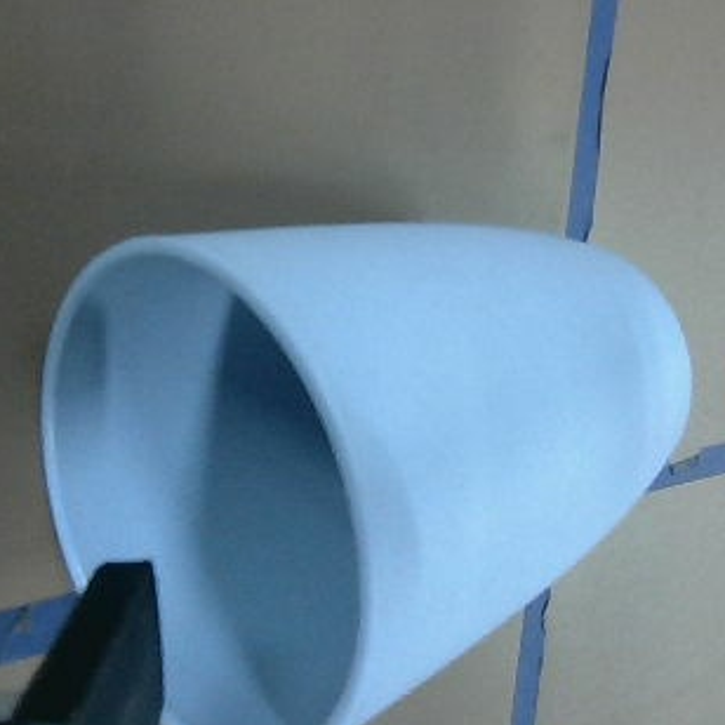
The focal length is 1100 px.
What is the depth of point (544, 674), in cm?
30.0
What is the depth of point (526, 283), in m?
0.186
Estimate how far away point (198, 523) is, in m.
0.204
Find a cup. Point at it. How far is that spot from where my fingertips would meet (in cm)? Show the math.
Where the fingertips would meet: at (486, 580), depth ≈ 15.9 cm
Cup: at (358, 434), depth ≈ 14.1 cm
Forward = object depth - fingertip depth = 14.1 - 15.9 = -1.8 cm
Right of the fingertips ≈ -1.8 cm
Down from the fingertips ≈ -2.3 cm
Straight-line distance = √(forward² + right² + down²) = √((-1.8)² + (-1.8)² + (-2.3)²) = 3.4 cm
